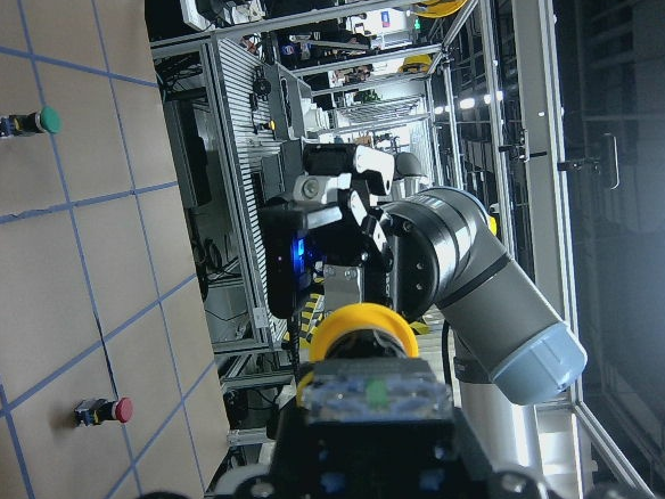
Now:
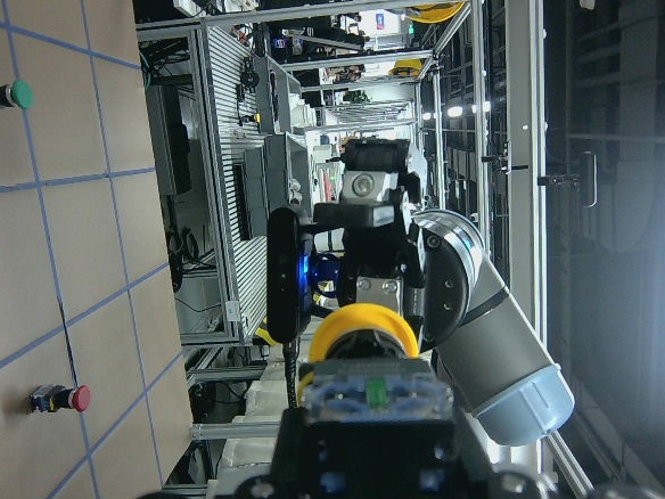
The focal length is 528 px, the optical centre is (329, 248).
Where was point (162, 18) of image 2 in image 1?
[173, 35]
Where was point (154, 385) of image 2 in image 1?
[190, 394]
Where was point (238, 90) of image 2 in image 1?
[251, 99]
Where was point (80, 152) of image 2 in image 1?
[106, 171]
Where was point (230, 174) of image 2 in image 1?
[249, 183]
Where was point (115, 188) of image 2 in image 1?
[141, 204]
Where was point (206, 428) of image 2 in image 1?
[243, 434]
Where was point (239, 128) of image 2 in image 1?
[255, 136]
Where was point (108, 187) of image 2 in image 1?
[135, 203]
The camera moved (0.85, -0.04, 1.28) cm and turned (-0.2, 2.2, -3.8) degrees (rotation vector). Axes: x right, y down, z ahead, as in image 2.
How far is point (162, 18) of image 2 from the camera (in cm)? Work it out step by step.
In image 1: (173, 35)
Lens distortion: small
Corrected for the turn = (173, 35) rotated by (0.2, -2.2, 3.8) degrees = (165, 20)
Shift in x = 165 − 162 = 3 px, too small to triangulate
Depth ≈ 170.7 cm
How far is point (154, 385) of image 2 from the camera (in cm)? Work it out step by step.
In image 1: (190, 394)
Lens distortion: small
Corrected for the turn = (190, 394) rotated by (0.2, -2.2, 3.8) degrees = (159, 383)
Shift in x = 159 − 154 = 5 px, too small to triangulate
Depth ≈ 122.8 cm
